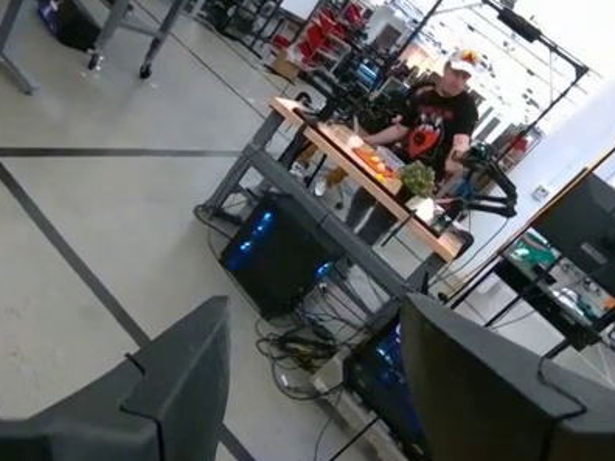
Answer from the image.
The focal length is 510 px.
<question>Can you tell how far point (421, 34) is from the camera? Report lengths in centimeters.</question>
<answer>Close to 425.4 centimeters.</answer>
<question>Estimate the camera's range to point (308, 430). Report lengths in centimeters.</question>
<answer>It's roughly 216.2 centimeters from the lens.</answer>
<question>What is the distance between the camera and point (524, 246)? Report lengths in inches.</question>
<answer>Looks like 103.3 inches.</answer>
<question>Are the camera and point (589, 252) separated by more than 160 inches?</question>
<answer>No</answer>
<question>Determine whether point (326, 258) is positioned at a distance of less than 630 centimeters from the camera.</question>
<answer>Yes</answer>
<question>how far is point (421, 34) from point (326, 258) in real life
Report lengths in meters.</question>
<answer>The distance is about 2.629 meters.</answer>
